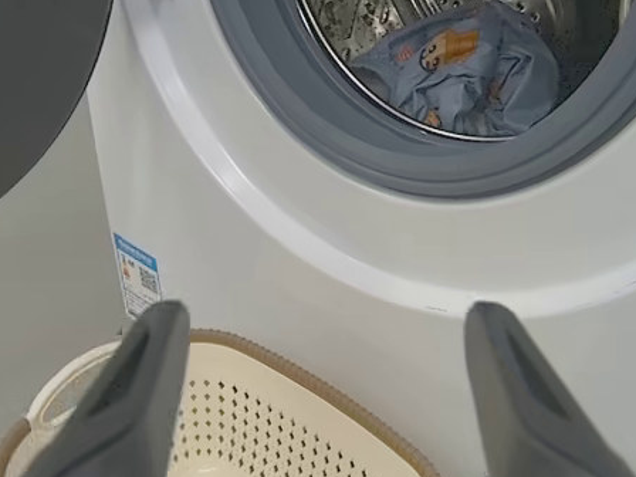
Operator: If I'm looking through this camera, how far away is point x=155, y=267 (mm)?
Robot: Approximately 646 millimetres
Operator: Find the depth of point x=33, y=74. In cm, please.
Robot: Approximately 44.5 centimetres
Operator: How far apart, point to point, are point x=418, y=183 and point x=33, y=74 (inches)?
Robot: Approximately 10.2 inches
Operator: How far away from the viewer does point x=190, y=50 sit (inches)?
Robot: Approximately 19.5 inches
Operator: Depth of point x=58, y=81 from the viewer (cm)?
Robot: Approximately 46.2 centimetres
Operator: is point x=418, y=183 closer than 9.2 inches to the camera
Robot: No
